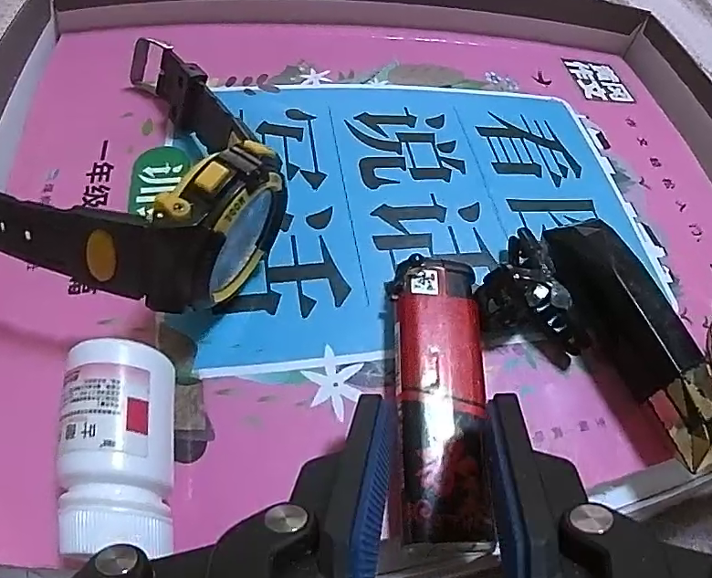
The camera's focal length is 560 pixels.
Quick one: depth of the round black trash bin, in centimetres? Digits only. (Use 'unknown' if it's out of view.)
unknown

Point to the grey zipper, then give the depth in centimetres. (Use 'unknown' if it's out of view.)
unknown

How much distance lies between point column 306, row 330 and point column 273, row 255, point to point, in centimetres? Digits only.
2.6

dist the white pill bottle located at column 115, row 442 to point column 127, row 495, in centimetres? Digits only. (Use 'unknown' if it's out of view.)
1.1

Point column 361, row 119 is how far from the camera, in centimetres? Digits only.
20.1

